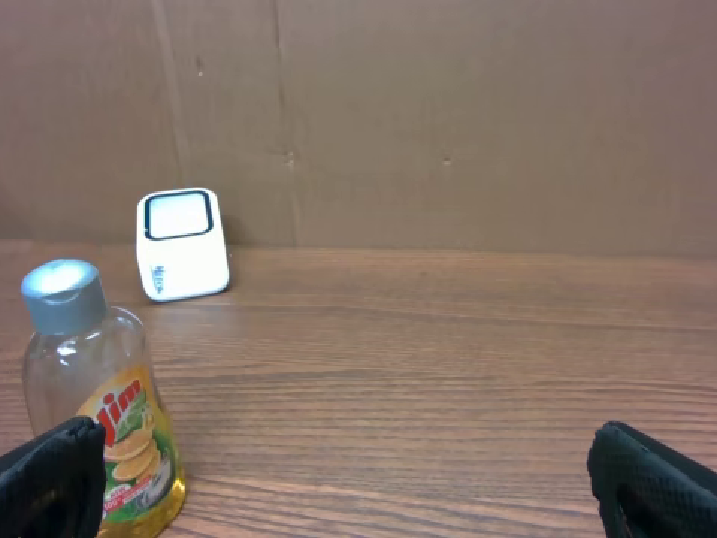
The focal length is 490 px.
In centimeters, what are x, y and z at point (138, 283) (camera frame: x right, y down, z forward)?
(-25.8, 1.7, 56.7)

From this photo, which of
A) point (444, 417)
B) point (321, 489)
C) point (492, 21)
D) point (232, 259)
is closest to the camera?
point (321, 489)

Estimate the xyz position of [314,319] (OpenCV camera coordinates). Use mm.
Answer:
(-44, 50, 487)

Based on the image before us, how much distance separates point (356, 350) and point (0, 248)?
1.850 feet

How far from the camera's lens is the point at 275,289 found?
54.6 centimetres

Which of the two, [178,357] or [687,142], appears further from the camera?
[687,142]

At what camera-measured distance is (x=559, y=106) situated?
1.765 ft

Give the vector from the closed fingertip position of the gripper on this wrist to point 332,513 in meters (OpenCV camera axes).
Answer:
(-0.016, 0.111, 0.194)

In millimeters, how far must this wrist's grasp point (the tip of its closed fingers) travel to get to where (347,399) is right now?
291

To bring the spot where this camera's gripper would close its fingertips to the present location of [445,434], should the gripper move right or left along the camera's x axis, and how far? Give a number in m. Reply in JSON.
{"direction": "right", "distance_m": 0.062}

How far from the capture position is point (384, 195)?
0.61 metres

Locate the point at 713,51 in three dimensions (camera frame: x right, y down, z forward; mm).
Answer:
(367, -225, 494)

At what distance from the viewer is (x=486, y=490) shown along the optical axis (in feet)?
0.98

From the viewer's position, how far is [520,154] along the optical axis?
1.859 feet

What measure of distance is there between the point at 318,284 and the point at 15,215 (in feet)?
1.61

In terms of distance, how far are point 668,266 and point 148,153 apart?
26.05 inches

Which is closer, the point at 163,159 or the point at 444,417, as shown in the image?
the point at 444,417

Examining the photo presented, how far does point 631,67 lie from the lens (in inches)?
20.13

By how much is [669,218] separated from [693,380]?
0.26 meters

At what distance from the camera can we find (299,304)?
513mm

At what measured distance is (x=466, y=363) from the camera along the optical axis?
0.41 m

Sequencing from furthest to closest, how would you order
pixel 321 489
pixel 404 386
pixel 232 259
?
pixel 232 259, pixel 404 386, pixel 321 489

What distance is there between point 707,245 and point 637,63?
24.0cm

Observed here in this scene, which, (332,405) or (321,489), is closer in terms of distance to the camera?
(321,489)

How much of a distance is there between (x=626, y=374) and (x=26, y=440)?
0.46 metres

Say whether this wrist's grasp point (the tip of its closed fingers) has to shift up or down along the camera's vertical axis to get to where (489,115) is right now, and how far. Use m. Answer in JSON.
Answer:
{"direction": "up", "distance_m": 0.210}

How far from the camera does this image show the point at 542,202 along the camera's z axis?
0.59m
